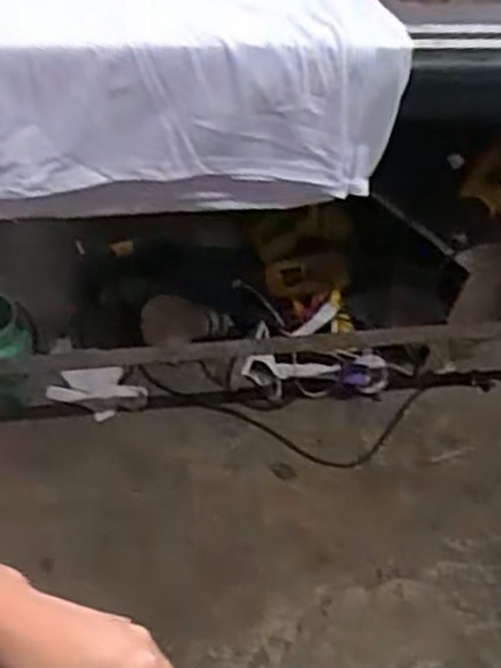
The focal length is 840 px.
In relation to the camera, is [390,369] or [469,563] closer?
[469,563]

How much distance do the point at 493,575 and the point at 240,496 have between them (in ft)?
1.486

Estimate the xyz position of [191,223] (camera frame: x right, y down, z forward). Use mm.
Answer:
(-126, -236, 1781)

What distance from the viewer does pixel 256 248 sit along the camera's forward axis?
174.3 cm

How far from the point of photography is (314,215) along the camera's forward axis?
5.462ft

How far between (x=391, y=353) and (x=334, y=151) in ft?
2.351

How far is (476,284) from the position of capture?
1524 mm

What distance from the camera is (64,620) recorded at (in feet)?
1.586

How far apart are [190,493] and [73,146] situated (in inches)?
29.74

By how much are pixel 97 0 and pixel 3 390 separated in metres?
0.767

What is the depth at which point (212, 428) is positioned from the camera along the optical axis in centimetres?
158.2

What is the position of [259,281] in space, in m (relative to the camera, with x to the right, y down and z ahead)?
(0.017, -0.109, 1.751)

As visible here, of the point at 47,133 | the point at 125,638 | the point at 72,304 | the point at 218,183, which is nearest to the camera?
the point at 125,638

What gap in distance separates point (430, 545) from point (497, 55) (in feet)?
2.741

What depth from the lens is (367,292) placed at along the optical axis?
161.8 centimetres

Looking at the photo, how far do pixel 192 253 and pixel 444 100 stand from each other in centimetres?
77.5

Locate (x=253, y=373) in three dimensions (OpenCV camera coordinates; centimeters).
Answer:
(0.6, 7.6, 164.4)

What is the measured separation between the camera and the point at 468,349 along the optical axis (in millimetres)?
1678

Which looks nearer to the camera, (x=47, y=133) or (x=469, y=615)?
(x=47, y=133)

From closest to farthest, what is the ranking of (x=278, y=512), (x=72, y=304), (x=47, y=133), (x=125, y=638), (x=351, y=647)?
(x=125, y=638)
(x=47, y=133)
(x=351, y=647)
(x=278, y=512)
(x=72, y=304)

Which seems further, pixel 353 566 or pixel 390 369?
pixel 390 369

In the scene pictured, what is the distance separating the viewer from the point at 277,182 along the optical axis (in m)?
1.077

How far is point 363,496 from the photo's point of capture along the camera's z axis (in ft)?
5.048
